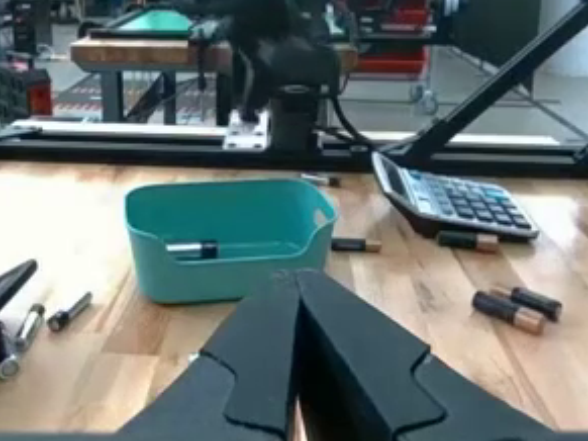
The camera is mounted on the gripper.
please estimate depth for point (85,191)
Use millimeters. 671 millimeters.
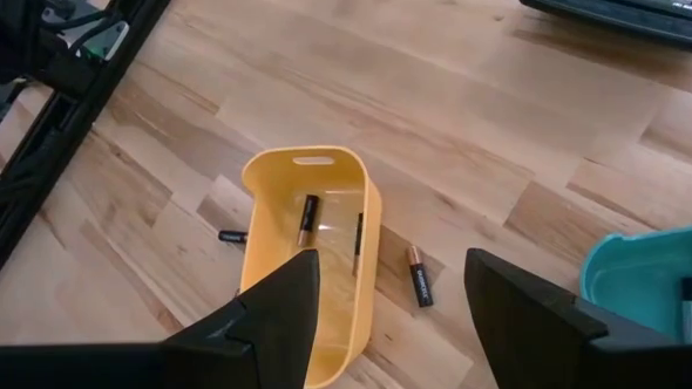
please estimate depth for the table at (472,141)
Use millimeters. 284 millimeters.
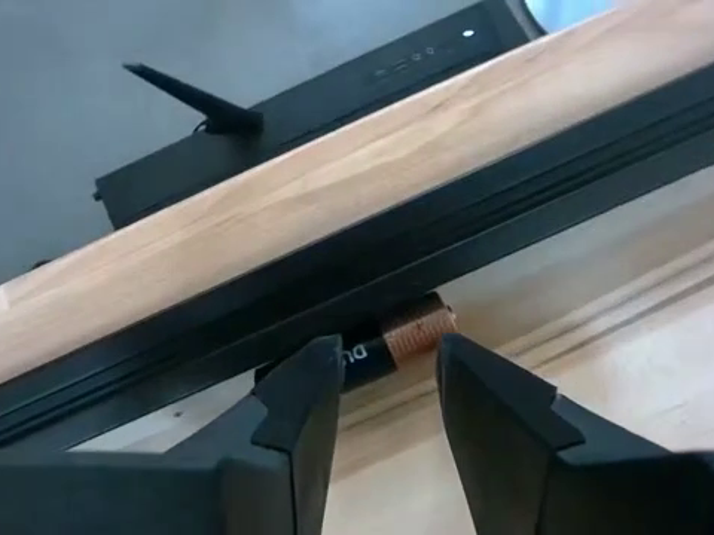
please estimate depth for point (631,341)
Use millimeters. 113 millimeters.
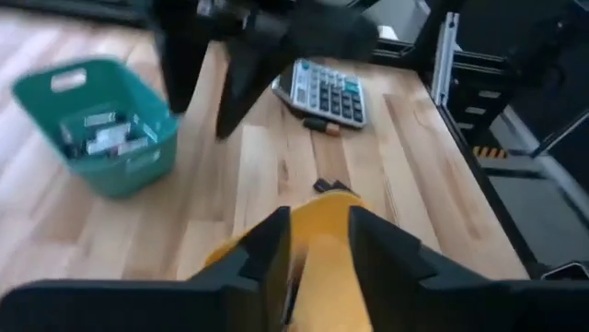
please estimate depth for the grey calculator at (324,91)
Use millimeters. 427 millimeters.
